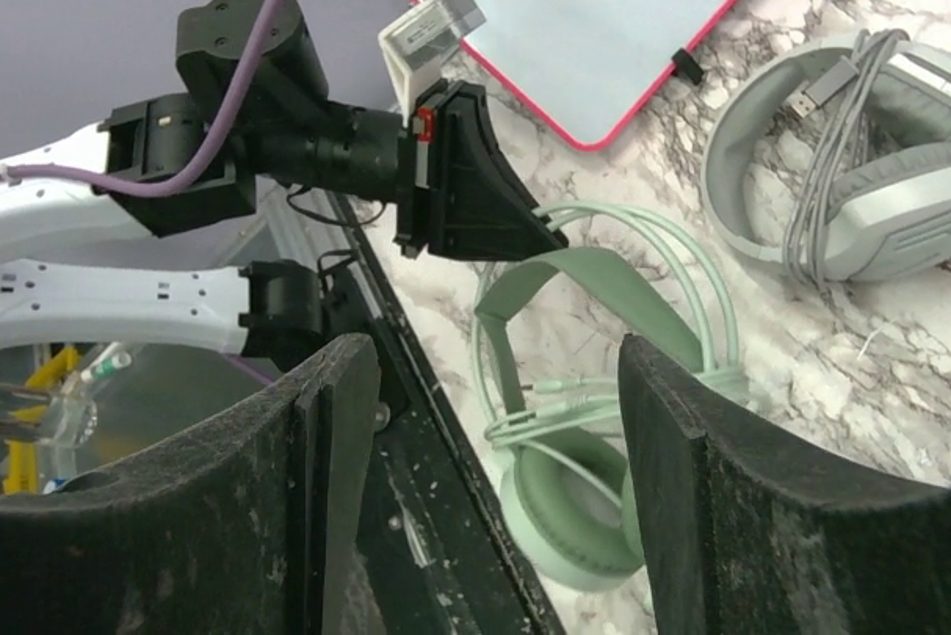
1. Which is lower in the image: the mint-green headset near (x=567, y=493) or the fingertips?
the mint-green headset near (x=567, y=493)
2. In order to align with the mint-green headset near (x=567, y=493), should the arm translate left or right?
right
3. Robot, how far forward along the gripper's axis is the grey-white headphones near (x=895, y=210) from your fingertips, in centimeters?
19.6
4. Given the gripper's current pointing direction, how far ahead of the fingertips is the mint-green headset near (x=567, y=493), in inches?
2.5
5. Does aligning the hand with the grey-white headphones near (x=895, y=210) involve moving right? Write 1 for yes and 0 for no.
1
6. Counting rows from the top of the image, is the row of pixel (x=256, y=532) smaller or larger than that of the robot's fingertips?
larger
